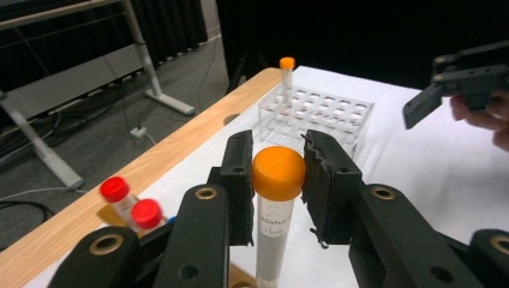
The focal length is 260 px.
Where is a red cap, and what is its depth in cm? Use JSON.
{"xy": [145, 213], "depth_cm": 18.8}
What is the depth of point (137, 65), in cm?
168.3
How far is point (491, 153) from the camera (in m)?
0.382
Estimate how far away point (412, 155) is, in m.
0.392
